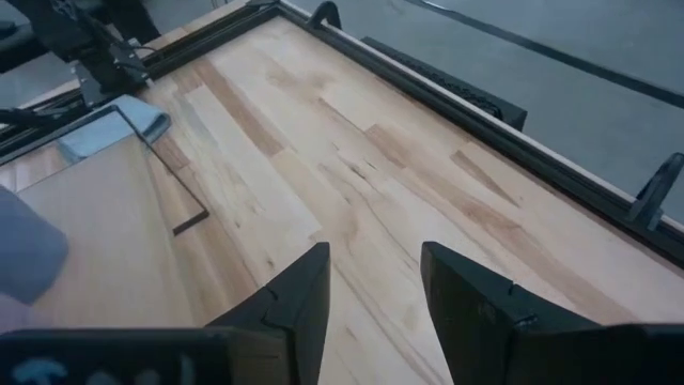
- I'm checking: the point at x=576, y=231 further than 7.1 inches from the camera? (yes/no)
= yes
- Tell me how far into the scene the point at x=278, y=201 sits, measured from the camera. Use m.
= 0.449
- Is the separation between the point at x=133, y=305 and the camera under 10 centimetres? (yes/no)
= no
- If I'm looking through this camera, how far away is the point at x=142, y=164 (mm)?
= 309
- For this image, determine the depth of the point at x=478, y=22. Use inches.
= 85.8
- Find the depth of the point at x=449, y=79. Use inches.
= 36.0
